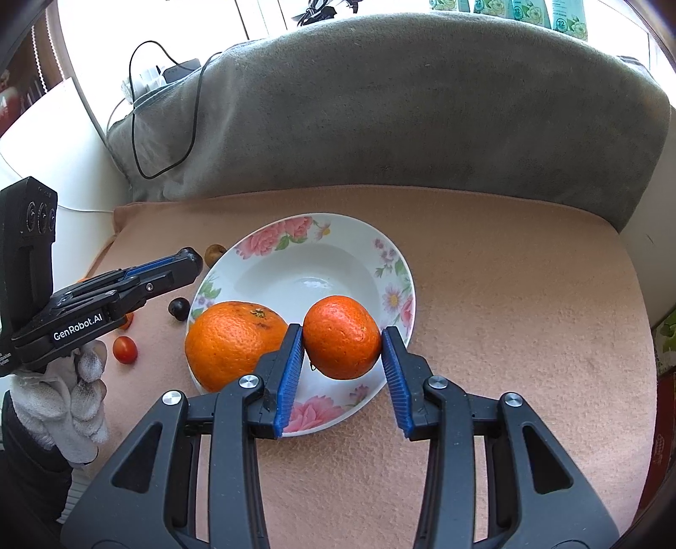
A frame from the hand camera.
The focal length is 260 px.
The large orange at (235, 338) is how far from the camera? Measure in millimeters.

Roughly 128 millimeters

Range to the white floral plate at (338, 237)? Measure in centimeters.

Roughly 21.5 centimeters

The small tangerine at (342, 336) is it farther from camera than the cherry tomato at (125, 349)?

No

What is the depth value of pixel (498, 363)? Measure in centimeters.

Roughly 14.2 centimeters

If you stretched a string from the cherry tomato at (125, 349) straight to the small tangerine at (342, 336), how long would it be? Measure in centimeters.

Roughly 25.4 centimeters

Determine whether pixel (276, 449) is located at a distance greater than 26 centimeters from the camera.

No

